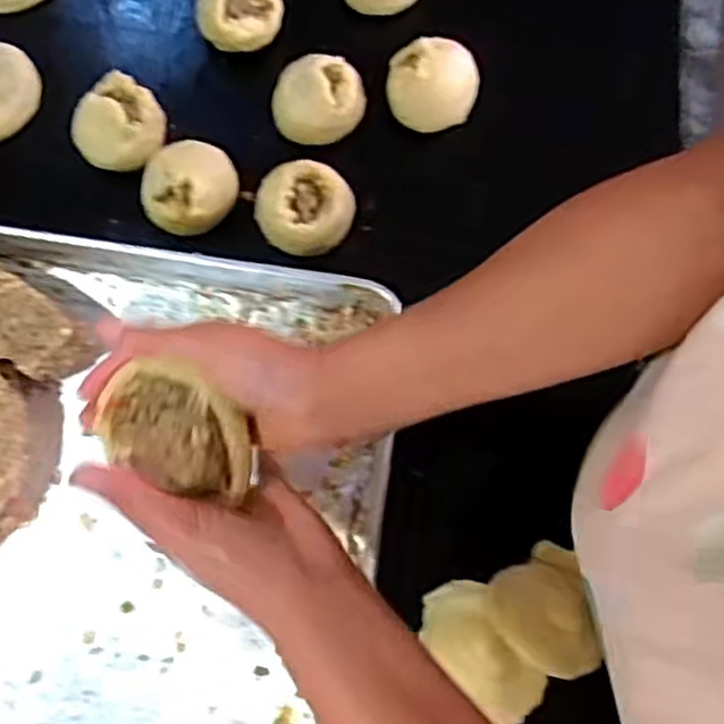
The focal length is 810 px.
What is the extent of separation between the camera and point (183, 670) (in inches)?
23.48

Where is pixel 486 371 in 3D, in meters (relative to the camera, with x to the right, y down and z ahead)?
(0.059, 0.002, 0.418)

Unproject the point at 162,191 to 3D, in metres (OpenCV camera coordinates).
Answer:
(-0.164, -0.140, 0.634)

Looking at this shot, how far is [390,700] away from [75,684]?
1.043 ft

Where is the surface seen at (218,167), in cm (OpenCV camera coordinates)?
(-12.0, -16.3, 64.8)

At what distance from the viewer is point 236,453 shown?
0.435 m

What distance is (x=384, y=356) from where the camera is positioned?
0.417 m

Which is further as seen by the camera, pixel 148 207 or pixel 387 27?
pixel 387 27

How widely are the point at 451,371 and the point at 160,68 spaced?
1.717 ft

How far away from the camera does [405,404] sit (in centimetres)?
42.1

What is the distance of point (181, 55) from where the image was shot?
0.762 meters

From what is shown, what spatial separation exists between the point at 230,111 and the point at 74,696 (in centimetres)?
53.7

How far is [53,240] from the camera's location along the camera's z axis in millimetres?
620

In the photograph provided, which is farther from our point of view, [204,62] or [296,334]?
[204,62]

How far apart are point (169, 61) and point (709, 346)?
614mm

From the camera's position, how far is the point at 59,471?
0.628 m

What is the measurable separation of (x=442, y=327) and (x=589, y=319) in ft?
0.222

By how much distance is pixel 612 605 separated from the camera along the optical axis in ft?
1.136

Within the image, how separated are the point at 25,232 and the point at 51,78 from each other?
0.226 m

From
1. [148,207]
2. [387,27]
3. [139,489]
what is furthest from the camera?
[387,27]

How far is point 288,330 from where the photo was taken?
658 millimetres

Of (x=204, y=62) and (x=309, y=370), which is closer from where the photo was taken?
(x=309, y=370)

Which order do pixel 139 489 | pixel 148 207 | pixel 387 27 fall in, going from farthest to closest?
pixel 387 27
pixel 148 207
pixel 139 489
